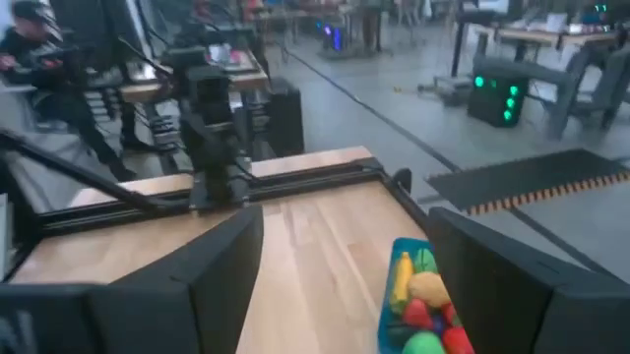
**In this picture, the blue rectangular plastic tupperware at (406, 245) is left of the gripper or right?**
Right, no doubt.

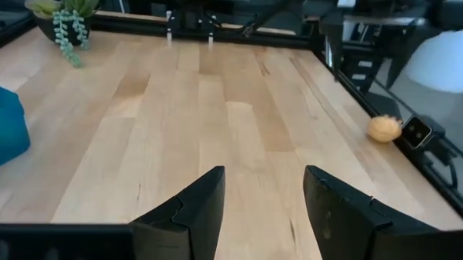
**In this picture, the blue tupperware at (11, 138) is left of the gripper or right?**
Left, no doubt.

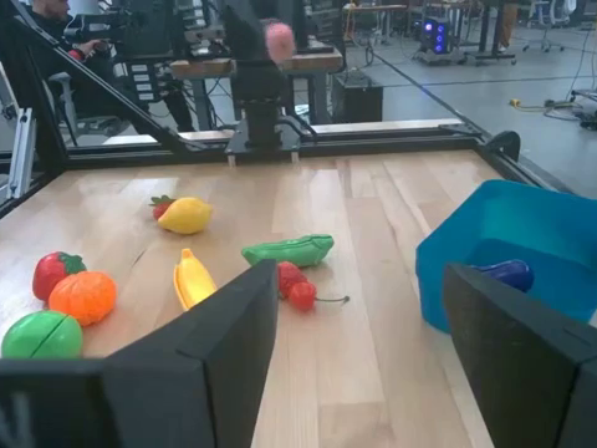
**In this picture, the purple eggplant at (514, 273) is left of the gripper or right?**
Right, no doubt.

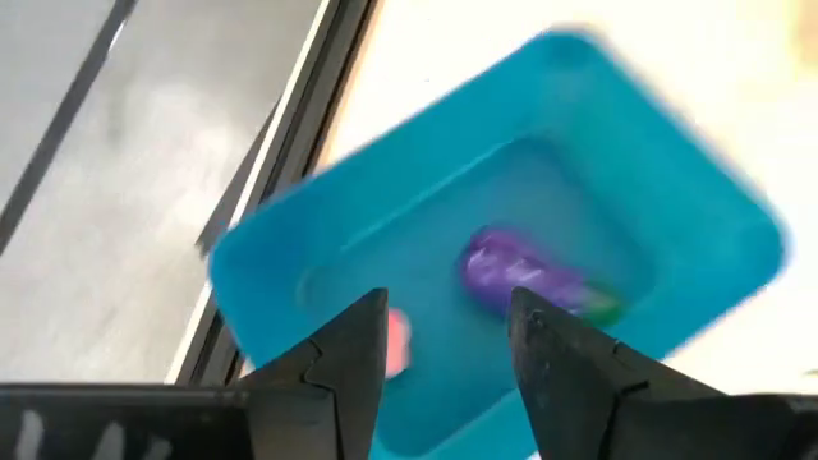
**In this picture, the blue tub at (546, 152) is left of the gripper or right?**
Right, no doubt.

